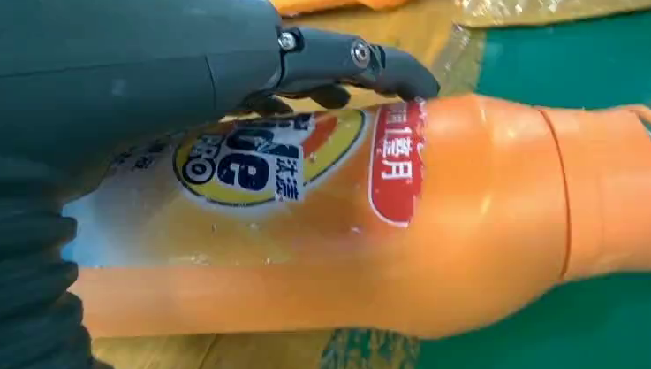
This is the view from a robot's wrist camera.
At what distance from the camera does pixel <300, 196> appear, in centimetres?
15.1 centimetres
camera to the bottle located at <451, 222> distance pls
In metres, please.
0.140 metres
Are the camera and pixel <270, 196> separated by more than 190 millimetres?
no
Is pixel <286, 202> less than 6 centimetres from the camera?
no
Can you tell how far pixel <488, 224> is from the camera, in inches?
5.4 inches
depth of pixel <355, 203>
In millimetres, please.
148 millimetres
